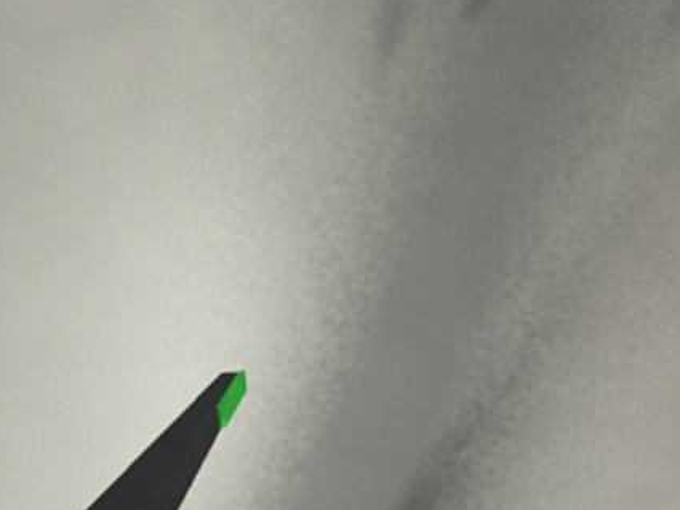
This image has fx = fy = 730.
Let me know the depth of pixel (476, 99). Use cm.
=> 24.1 cm
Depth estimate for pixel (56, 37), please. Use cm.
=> 25.3 cm
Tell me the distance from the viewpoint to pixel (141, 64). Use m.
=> 0.252 m
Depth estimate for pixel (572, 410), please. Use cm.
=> 26.9 cm
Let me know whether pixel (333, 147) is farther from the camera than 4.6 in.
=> Yes
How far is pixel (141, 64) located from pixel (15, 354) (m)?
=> 0.115 m
